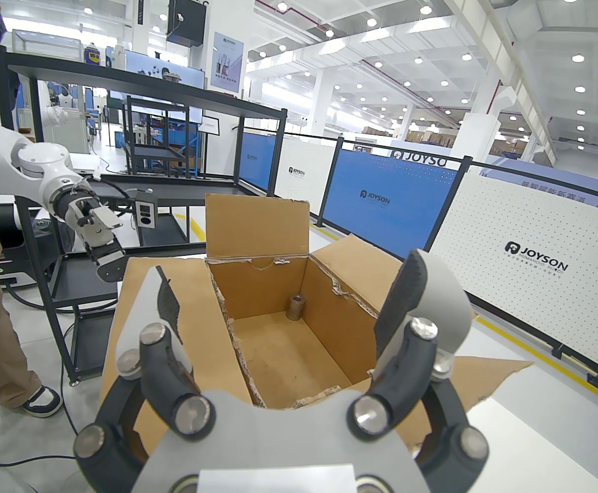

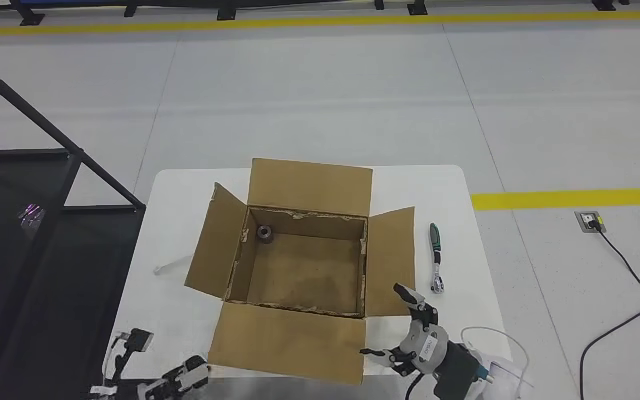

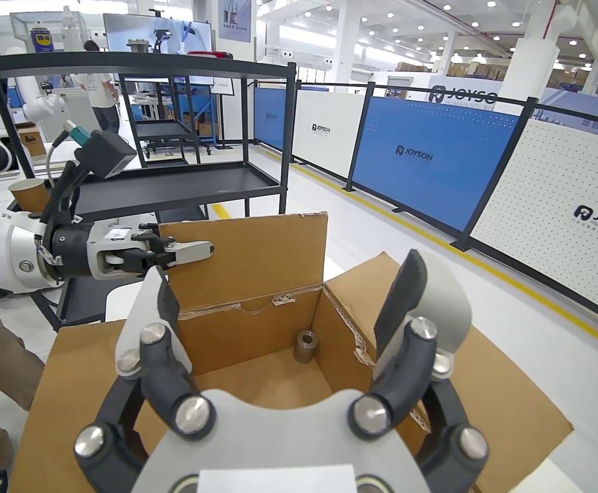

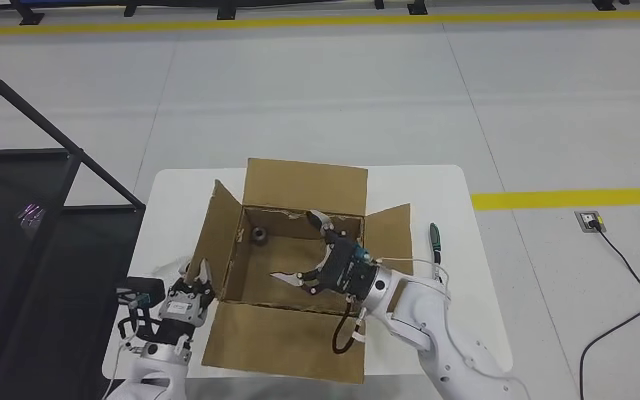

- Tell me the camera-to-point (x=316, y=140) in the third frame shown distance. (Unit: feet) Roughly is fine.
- 11 ft
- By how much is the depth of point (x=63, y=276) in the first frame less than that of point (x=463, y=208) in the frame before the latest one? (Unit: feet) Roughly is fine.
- 4 ft
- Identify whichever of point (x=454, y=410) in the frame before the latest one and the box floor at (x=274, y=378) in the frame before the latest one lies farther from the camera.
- the box floor at (x=274, y=378) in the frame before the latest one
